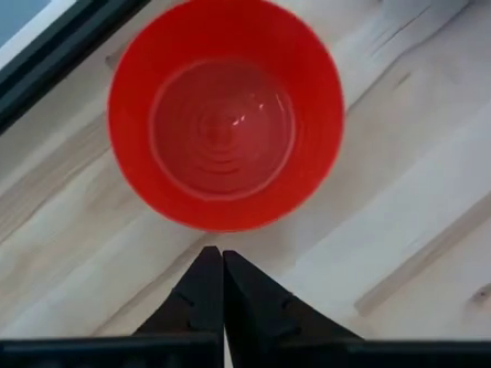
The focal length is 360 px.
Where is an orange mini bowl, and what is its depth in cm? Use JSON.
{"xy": [227, 103], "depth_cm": 22.9}
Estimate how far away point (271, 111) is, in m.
0.23
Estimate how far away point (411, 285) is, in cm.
22.9
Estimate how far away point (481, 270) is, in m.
0.23
